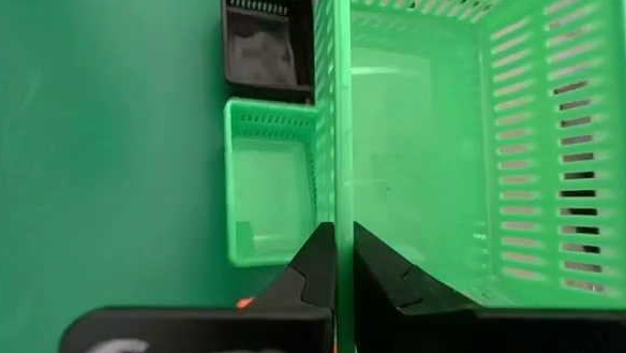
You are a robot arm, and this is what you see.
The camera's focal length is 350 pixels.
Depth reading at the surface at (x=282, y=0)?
Around 43.7 cm
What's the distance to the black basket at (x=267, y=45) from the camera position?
Around 43.6 cm
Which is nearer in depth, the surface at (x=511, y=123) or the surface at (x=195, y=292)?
The surface at (x=511, y=123)
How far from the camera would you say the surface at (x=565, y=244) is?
Around 16.4 cm
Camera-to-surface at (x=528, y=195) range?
Around 18.0 cm
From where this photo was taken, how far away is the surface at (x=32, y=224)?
Around 28.2 cm
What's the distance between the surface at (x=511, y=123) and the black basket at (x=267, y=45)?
Around 32.7 cm
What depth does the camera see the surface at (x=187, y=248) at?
Around 32.5 cm
